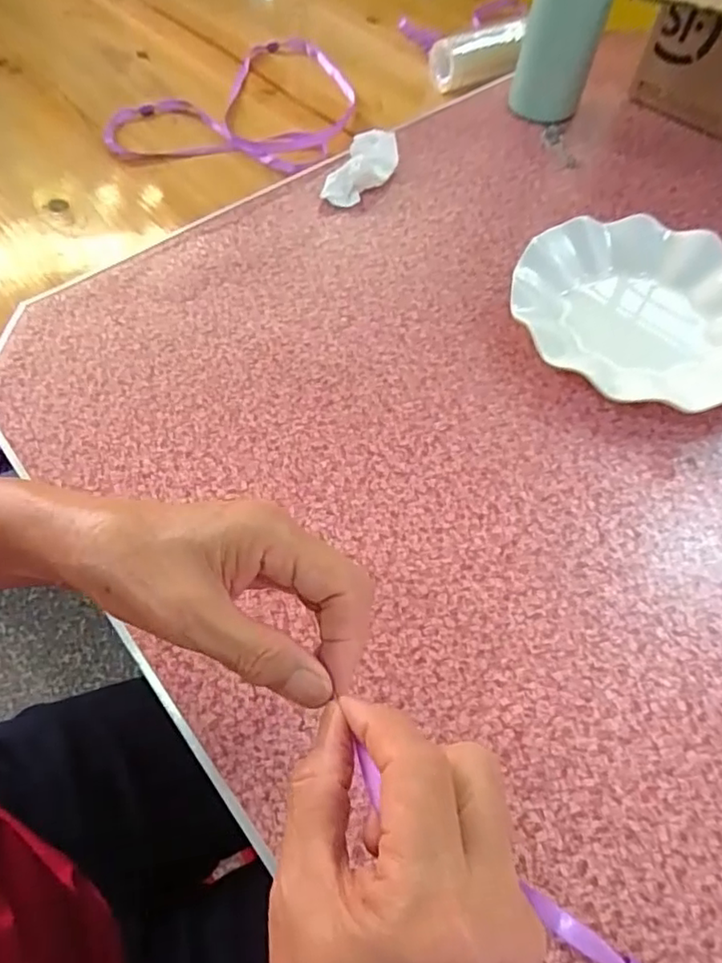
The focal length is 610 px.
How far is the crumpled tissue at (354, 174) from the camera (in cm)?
54.2
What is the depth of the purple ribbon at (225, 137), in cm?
67.7
